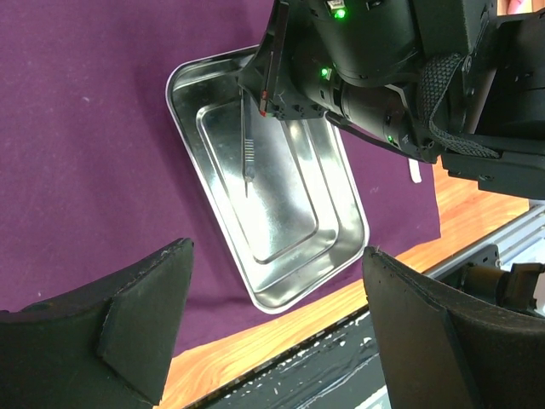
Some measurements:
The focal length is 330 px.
Of the tray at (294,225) and the cloth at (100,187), the one with less distance to the fingertips is the cloth.
